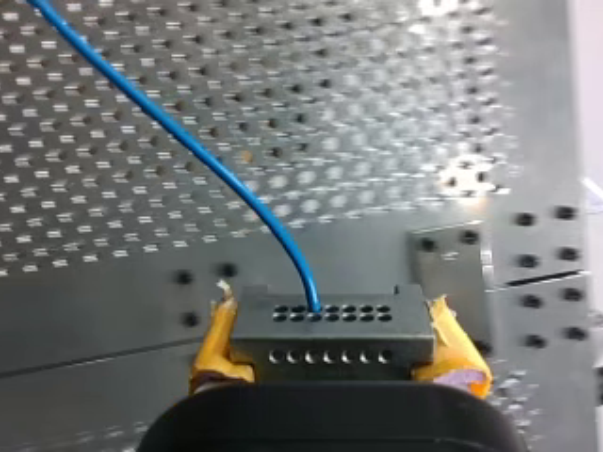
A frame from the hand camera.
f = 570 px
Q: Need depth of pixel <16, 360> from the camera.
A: The camera is 394 millimetres from pixel <16, 360>.
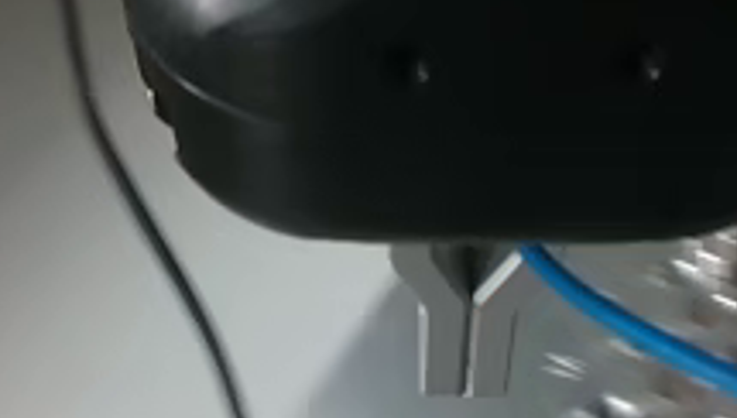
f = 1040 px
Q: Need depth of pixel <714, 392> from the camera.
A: The camera is 187 millimetres from pixel <714, 392>.
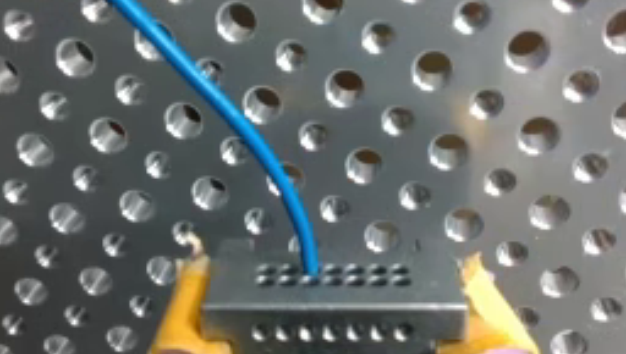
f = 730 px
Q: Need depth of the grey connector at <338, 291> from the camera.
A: The camera is 125 millimetres from the grey connector at <338, 291>.
